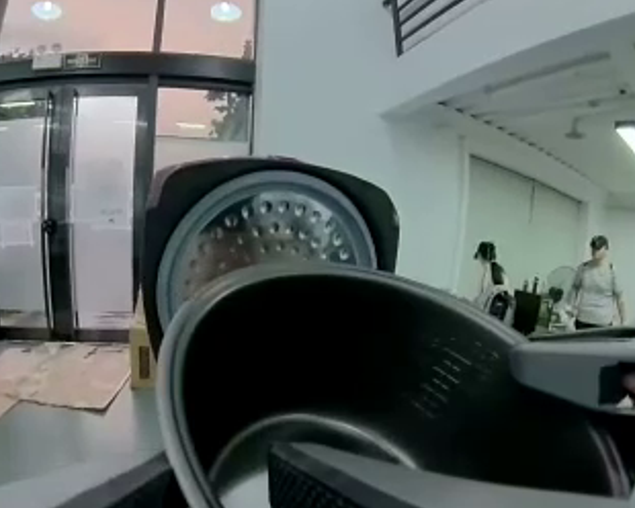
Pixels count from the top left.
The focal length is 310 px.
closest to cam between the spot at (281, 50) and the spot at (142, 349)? the spot at (142, 349)
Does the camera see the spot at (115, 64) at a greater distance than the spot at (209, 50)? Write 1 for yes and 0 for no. 0
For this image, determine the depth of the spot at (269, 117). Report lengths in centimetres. 257 centimeters
